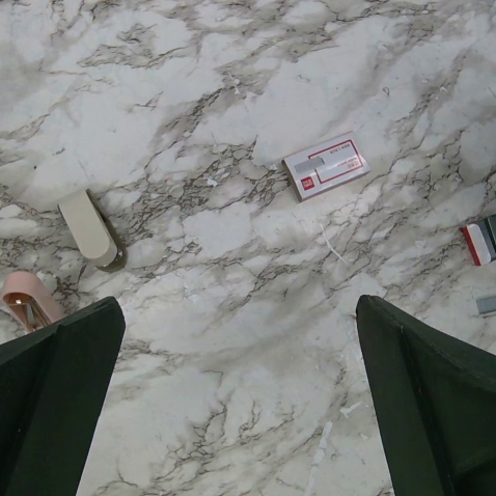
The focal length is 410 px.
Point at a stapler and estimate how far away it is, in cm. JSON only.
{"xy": [30, 299], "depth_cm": 26.7}
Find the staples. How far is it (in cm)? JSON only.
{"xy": [486, 303], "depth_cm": 36.4}
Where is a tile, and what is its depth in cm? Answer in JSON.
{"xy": [326, 165], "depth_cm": 34.8}
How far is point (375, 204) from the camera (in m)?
0.36
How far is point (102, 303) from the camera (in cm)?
13.3
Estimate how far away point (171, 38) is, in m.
0.36
